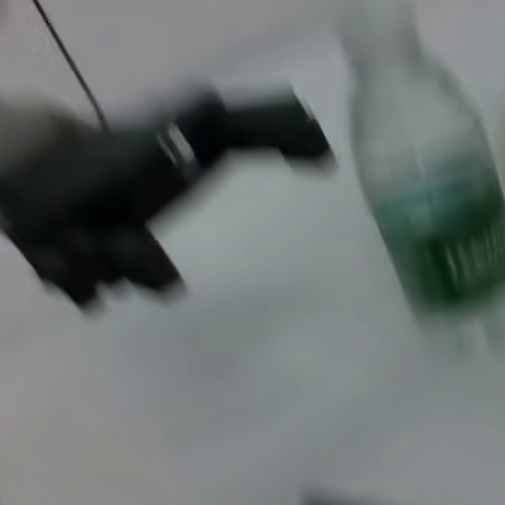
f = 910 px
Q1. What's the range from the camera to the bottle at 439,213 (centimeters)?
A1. 38.7 cm

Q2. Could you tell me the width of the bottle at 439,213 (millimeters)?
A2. 57 mm

